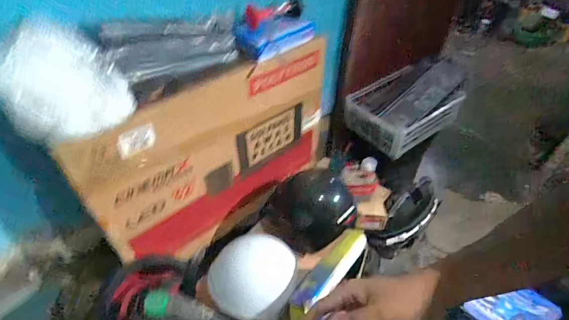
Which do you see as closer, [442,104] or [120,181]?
[120,181]

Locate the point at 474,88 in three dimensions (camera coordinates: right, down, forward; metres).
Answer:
(0.796, -0.300, 1.433)

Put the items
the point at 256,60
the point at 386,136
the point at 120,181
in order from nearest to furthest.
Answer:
the point at 120,181 < the point at 256,60 < the point at 386,136

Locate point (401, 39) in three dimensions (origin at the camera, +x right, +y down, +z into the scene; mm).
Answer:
(424, -436, 1241)

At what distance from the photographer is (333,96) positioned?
130.0cm

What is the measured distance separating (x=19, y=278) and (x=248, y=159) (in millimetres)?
719

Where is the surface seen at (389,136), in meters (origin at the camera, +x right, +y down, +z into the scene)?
(0.431, -0.098, 1.402)

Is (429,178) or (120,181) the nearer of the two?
(120,181)

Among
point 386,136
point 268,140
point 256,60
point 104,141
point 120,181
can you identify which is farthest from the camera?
point 386,136

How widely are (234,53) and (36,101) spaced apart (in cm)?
45.3

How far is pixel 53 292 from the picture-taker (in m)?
1.025

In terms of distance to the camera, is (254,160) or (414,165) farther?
(414,165)

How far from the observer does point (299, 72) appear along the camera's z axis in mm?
1049

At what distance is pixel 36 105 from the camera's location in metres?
0.694

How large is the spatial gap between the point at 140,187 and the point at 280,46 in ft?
1.733

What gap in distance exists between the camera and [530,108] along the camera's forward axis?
1.457 m

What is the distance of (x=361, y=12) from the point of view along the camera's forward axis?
1.007 m

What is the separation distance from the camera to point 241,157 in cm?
110.1

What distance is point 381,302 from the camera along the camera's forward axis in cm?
36.7

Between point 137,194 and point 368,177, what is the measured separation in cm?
73.4

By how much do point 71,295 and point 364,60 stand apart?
4.120ft

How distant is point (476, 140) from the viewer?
1540mm

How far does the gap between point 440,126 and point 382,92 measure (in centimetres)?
28.4
